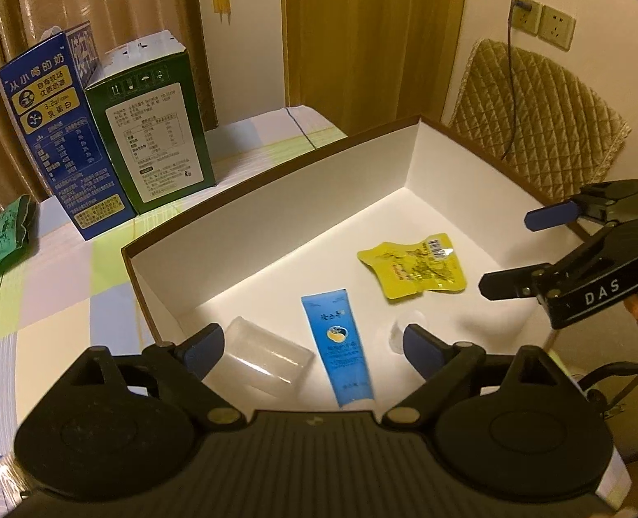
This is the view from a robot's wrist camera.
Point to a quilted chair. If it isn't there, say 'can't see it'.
(535, 122)

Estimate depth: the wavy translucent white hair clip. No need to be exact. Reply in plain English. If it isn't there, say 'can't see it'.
can't see it

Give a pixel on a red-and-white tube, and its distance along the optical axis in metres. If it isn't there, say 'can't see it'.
can't see it

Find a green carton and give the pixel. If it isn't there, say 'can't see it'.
(152, 126)

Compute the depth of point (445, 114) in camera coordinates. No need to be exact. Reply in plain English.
Point (445, 114) sits about 0.77 meters away.

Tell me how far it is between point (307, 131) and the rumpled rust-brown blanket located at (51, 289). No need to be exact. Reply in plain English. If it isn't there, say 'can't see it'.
can't see it

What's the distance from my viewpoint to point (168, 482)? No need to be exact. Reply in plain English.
It's about 0.04 meters away.

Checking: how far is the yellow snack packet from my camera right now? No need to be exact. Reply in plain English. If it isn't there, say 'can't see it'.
0.30 meters from the camera.

